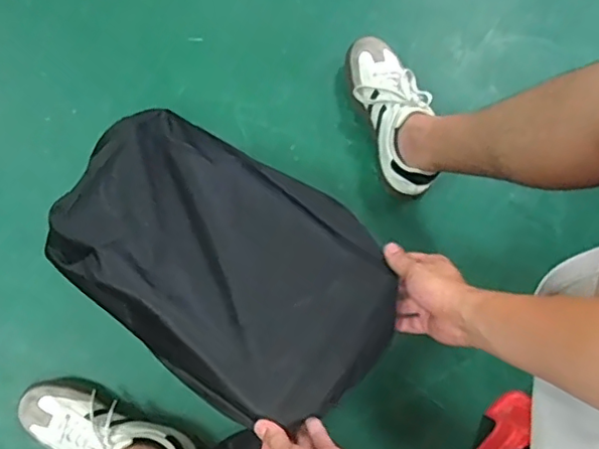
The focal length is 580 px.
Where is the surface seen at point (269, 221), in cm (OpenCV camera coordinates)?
(-3.6, -0.3, 67.6)

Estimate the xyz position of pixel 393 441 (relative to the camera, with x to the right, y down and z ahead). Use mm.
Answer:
(131, 305, 826)

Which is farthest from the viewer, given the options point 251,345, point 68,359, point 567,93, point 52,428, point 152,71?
point 152,71

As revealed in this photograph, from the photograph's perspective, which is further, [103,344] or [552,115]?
[103,344]

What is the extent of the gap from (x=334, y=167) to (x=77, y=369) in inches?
19.84

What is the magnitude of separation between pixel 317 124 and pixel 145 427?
53.5 cm

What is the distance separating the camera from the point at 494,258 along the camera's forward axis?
916 millimetres

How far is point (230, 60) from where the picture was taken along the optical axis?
98.4 cm

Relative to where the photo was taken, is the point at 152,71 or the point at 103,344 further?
the point at 152,71

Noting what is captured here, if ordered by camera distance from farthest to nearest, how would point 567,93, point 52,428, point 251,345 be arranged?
point 52,428, point 251,345, point 567,93

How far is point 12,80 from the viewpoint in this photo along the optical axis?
95.0 cm

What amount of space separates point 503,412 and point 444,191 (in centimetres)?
33.7

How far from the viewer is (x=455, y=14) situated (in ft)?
3.356

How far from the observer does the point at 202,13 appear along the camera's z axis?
0.995 meters

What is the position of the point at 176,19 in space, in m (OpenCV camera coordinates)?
(-0.211, -0.352, 0.989)

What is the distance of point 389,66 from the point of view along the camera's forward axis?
2.981 feet

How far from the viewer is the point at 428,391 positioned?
0.862 m

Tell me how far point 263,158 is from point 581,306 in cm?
58.3

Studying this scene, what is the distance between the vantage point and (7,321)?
869mm

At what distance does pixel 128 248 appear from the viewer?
639 mm

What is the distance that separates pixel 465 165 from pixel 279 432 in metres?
0.411

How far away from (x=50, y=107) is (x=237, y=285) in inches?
20.03

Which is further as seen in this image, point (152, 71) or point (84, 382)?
point (152, 71)
